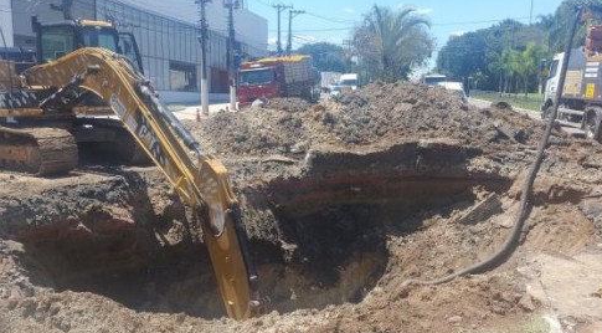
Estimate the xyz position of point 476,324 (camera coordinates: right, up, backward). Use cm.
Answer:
(141, -128, -472)

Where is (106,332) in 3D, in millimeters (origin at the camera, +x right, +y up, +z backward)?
(-1772, -1508, -5364)

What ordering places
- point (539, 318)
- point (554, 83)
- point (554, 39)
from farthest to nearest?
point (554, 39)
point (554, 83)
point (539, 318)

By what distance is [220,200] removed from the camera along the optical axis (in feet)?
19.1

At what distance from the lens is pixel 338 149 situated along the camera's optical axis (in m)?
10.7

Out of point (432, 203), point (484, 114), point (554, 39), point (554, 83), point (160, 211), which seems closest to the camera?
point (160, 211)

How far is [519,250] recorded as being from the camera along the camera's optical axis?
7.22m

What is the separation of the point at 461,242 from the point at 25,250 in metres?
5.70

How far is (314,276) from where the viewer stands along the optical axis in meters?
10.3

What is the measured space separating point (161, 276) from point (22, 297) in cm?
375

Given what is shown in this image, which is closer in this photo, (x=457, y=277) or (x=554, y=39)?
(x=457, y=277)

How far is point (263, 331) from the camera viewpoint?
521 cm

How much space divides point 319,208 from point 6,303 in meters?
6.28

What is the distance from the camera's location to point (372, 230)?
34.8 ft

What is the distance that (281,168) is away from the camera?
10362 mm

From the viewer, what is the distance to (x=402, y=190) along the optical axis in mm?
10854

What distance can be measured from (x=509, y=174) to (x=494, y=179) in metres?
0.30

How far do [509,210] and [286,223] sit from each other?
3735 millimetres

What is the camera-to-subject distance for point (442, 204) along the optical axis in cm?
1069

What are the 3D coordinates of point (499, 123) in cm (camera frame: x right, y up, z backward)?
(415, 89, -1232)

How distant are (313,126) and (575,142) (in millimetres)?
5779

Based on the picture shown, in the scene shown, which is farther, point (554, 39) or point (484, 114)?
point (554, 39)

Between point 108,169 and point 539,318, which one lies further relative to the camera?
point 108,169
